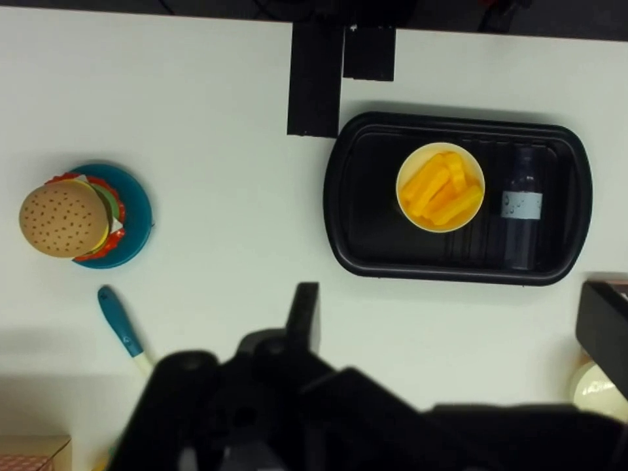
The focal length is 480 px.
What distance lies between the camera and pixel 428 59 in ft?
1.512

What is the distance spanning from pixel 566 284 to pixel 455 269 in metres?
0.126

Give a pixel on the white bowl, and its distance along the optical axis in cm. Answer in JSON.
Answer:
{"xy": [470, 163], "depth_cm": 43.5}

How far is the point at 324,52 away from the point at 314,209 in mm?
153

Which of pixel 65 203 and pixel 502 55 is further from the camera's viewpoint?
pixel 502 55

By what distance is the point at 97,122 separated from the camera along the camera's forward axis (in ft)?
1.563

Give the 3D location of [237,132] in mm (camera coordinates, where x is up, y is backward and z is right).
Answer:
(100, -474, -73)

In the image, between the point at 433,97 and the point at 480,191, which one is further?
the point at 433,97

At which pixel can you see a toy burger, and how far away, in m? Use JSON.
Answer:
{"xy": [67, 219], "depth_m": 0.424}

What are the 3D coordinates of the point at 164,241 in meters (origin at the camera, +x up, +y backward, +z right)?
(-0.006, -0.485, -0.145)

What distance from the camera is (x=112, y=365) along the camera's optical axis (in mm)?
499

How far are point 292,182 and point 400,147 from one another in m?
0.111

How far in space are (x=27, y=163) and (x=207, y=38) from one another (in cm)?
20.8

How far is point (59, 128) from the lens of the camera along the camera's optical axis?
478 mm

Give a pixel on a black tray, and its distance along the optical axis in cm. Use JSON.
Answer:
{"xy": [352, 261], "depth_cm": 45.4}

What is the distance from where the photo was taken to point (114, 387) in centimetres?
50.1

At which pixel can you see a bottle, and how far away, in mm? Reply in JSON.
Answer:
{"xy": [522, 229], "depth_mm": 462}

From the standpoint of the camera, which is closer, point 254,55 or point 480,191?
point 480,191

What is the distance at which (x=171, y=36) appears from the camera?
0.470 meters

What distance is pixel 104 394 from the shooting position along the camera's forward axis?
50.2cm

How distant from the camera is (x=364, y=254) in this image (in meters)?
0.469
